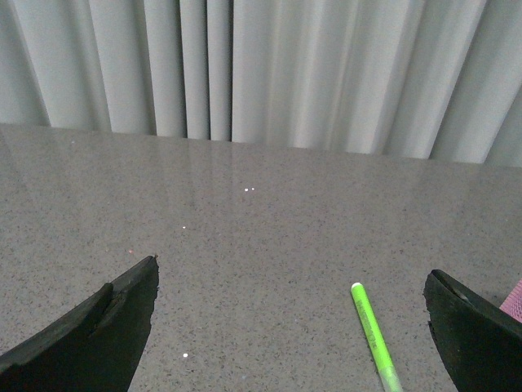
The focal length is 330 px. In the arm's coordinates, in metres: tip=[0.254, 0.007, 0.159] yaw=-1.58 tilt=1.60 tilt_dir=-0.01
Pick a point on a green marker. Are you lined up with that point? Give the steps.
Green marker: at (374, 335)
Where the gripper would land if lowered straight down: below the image
Gap right in the image ~ 0.110 m
Gap up in the image ~ 0.139 m
Image right, in the arm's axes = (cos(yaw), sin(yaw)) = (cos(-1.58), sin(-1.58)) = (-0.009, -1.000)
Image up, in the arm's axes = (-sin(yaw), cos(yaw)) = (1.000, -0.009)
Move = gap right * image right + gap up * image up = 0.110 * (-0.009, -1.000) + 0.139 * (1.000, -0.009) = (0.138, -0.111) m
Goal = tip + move = (0.254, 0.007) + (0.138, -0.111) = (0.392, -0.104) m
Distance to move = sqrt(0.138**2 + (-0.111)**2) = 0.177 m
Lined up (within 0.02 m)? 0.177 >= 0.02, so no
